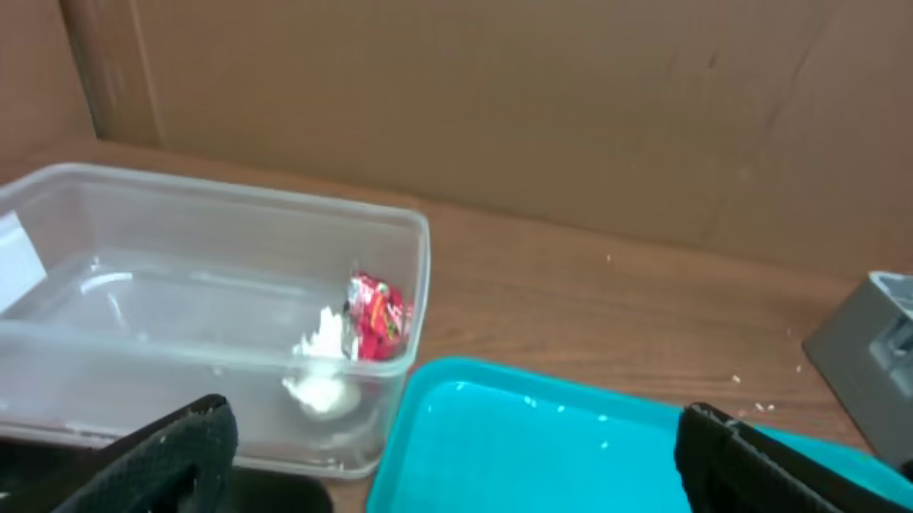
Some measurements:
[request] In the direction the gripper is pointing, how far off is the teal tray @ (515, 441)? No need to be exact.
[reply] 19 cm
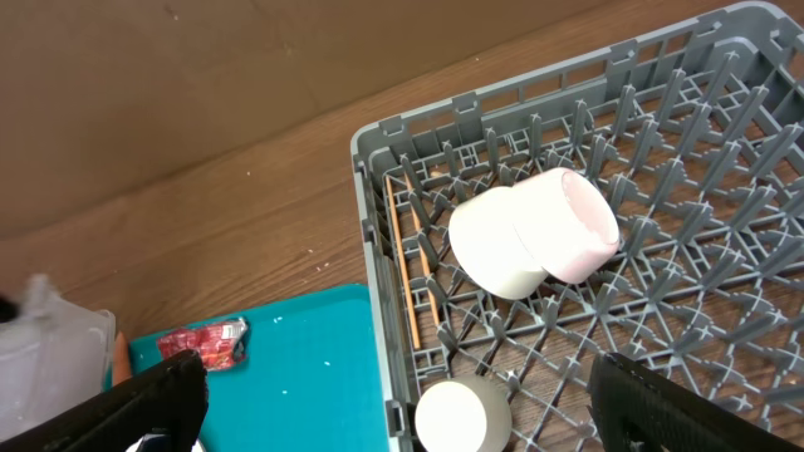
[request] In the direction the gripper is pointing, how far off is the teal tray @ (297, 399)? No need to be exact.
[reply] 28 cm
